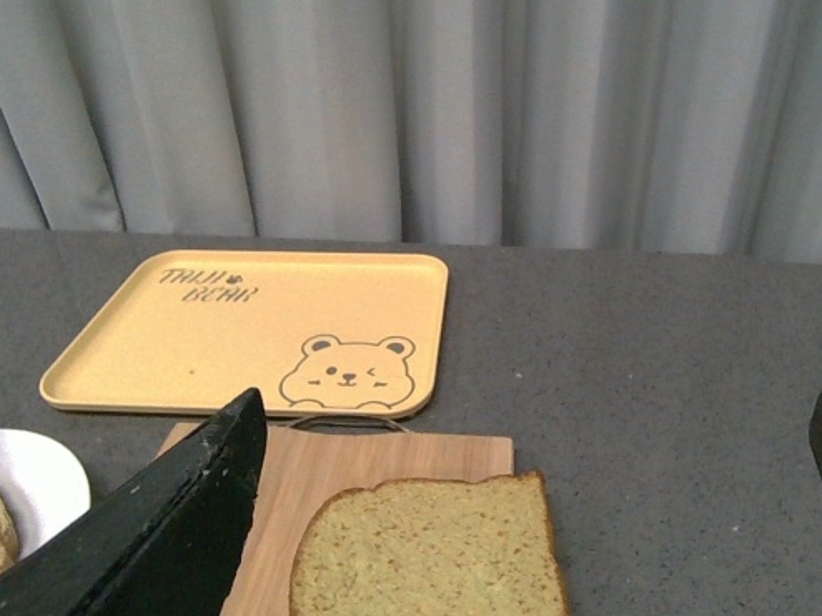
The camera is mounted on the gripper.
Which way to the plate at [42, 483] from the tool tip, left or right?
Left
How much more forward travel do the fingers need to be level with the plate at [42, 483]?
Around 20.8 centimetres
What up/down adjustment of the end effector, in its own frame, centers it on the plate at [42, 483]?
Down: 25.8 centimetres
